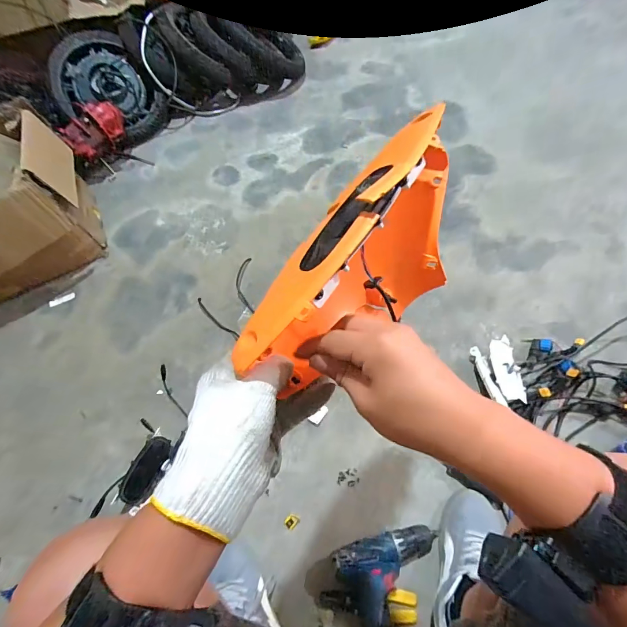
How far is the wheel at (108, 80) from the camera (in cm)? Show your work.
Opposite edges: (64, 37), (145, 142)
Actual size: about 46.8 cm
Size in pixels = sqrt((145 - 64)^2 + (142 - 37)^2) = 133 px
Focal length: about 350 px
Distance from the camera = focal length * actual size / size in pixels = 350 * 46.8 / 133 = 123.2 cm
